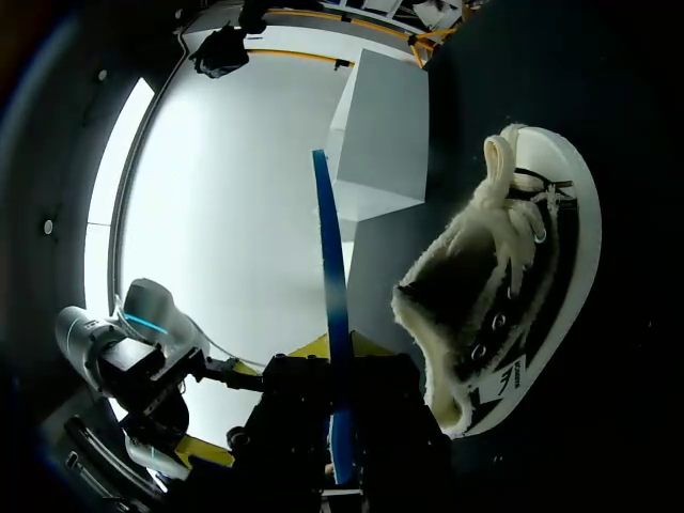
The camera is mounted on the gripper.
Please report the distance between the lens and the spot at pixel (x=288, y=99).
1.36 m, roughly.
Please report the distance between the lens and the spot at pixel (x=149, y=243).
1.26 m, roughly.
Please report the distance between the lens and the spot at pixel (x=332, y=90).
1.39 m, roughly.
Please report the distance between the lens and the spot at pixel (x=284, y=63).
1.30 m, roughly.
